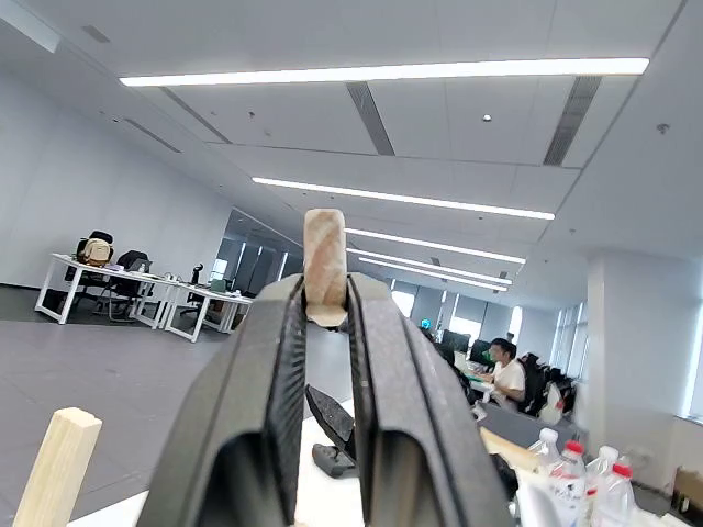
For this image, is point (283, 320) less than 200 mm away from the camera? Yes
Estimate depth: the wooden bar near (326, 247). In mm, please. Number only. 96
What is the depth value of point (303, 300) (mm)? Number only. 93
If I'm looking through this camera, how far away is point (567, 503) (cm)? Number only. 63
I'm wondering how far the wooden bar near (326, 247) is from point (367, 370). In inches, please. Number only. 2
